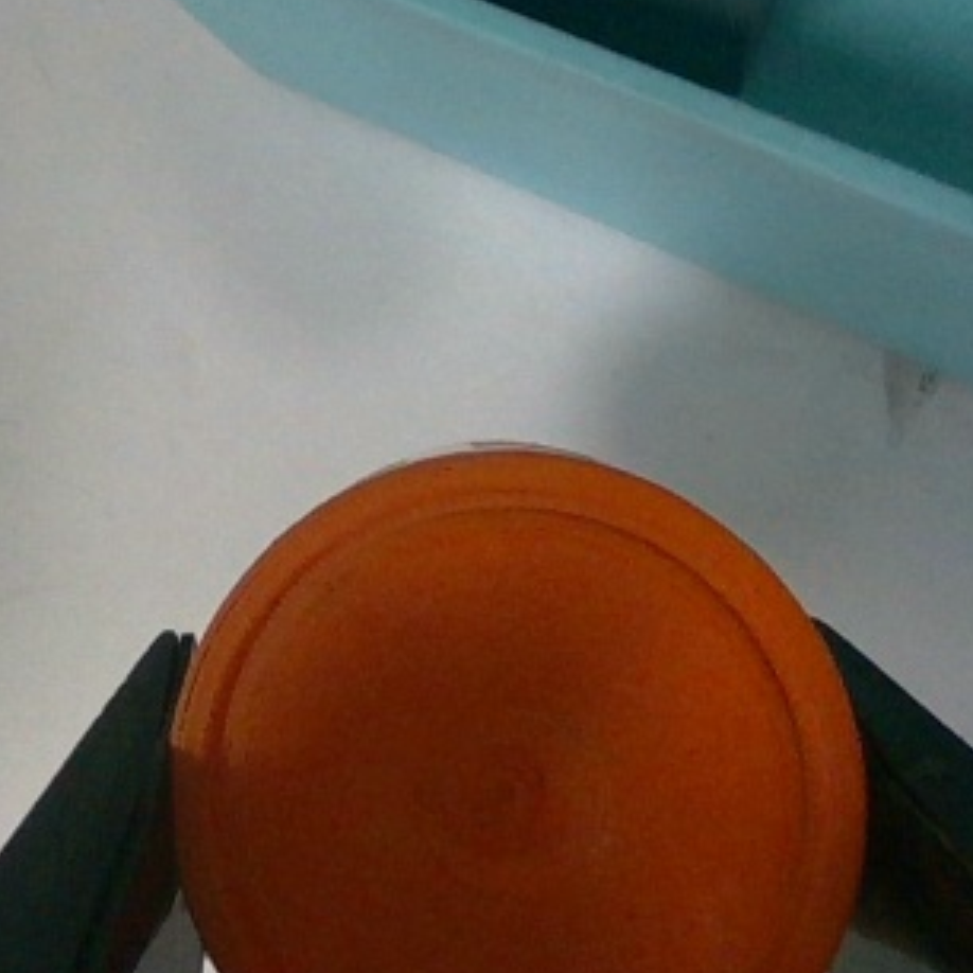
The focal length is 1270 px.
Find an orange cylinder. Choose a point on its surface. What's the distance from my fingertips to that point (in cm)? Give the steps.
Where the fingertips would meet: pixel (433, 655), depth ≈ 10.0 cm
Orange cylinder: pixel (516, 790), depth ≈ 8.5 cm
Ahead = object depth - fingertip depth = 8.5 - 10.0 = -1.5 cm
Right of the fingertips ≈ 0.4 cm
Down from the fingertips ≈ 0.6 cm
Distance = √(ahead² + right² + down²) = √((-1.5)² + 0.4² + 0.6²) = 1.7 cm
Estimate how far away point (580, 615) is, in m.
0.085
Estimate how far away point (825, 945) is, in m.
0.080
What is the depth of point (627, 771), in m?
0.084
